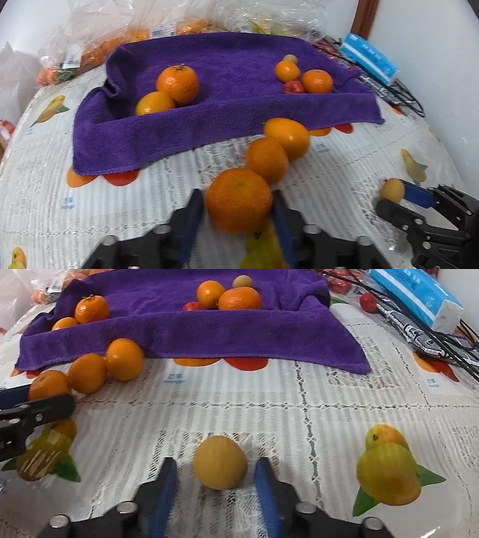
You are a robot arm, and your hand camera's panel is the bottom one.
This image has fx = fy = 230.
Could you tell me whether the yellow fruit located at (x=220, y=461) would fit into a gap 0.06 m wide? Yes.
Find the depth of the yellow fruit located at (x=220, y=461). 4.2 in.
